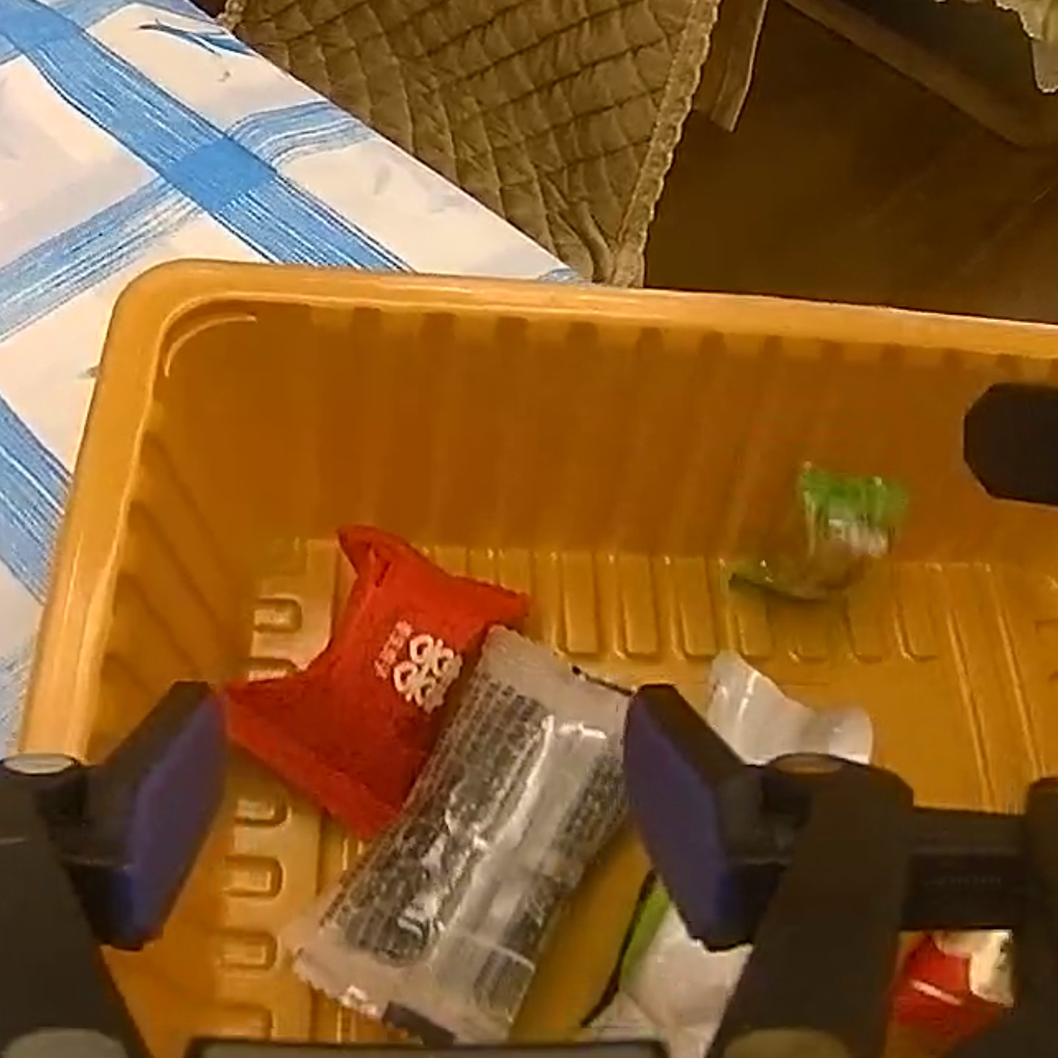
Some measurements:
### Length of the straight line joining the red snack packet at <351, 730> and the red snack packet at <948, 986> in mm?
135 mm

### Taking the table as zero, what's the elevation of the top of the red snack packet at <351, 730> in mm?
30 mm

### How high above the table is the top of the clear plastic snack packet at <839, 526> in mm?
32 mm

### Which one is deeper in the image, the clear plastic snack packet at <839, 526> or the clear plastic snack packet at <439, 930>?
the clear plastic snack packet at <839, 526>

